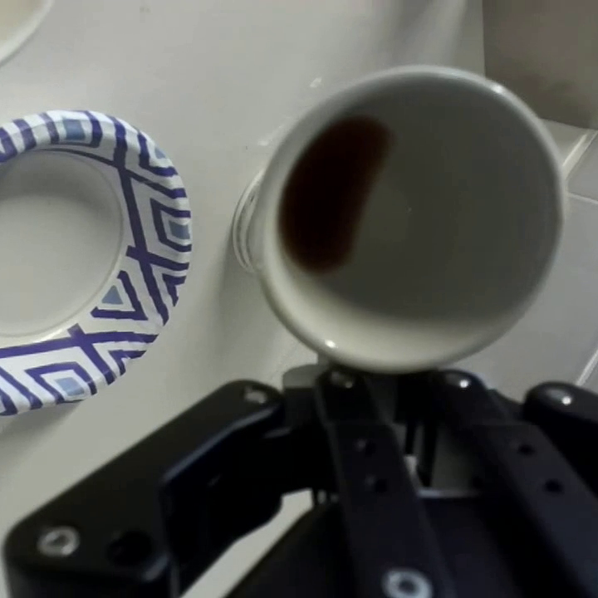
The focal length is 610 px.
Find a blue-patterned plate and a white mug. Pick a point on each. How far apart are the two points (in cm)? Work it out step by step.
Blue-patterned plate: pixel (0, 374), depth ≈ 29.5 cm
White mug: pixel (399, 214), depth ≈ 16.0 cm
Gap in the image plane ≈ 17.0 cm
Depth gap = 29.5 - 16.0 = 13.5 cm
Distance = √(gap in the image plane² + depth gap²) = √(17.0² + 13.5²) = 21.7 cm
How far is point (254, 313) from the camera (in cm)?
47.1
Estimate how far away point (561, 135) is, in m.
0.565
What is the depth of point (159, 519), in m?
0.090
